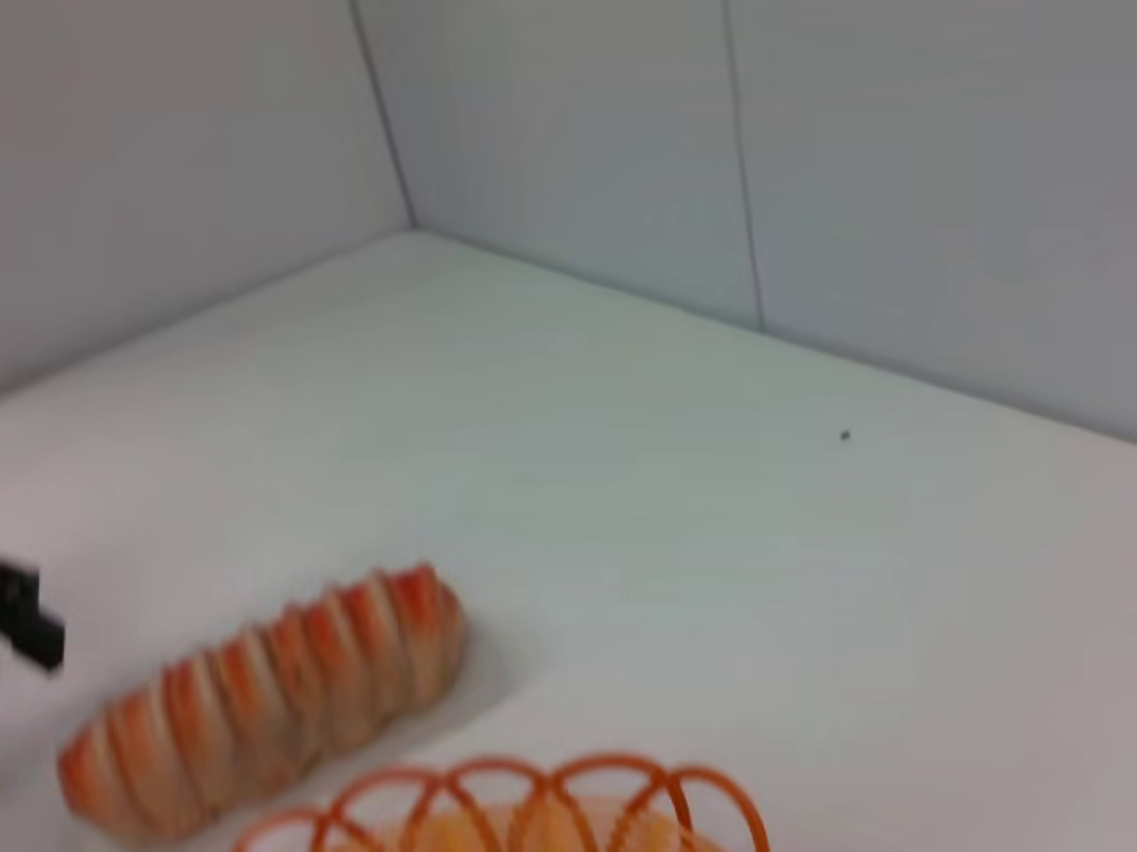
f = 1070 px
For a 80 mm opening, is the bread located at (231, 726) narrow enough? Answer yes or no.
Yes.
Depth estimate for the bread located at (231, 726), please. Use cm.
36
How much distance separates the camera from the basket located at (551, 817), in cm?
30
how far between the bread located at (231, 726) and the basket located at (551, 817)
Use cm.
12
